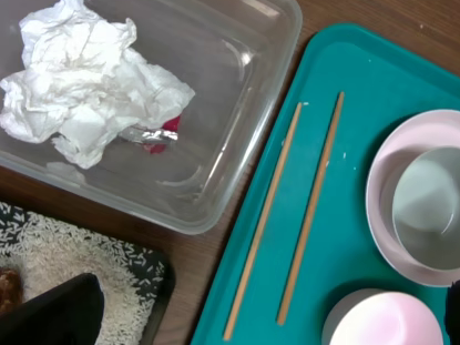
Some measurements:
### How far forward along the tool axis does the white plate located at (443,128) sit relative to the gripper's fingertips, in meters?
About 0.298 meters

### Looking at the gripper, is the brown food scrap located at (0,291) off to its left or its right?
Left

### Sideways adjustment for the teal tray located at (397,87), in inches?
5.2 inches to the right

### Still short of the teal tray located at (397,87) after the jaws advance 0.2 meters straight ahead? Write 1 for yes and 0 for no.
1

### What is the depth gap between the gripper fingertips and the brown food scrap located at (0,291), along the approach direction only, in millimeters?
About 143 millimeters

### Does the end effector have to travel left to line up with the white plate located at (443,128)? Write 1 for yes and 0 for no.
0

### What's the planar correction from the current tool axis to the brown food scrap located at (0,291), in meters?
0.222 meters to the left and 0.145 meters down

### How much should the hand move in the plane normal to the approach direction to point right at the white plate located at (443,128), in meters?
0.183 meters to the right and 0.062 meters down

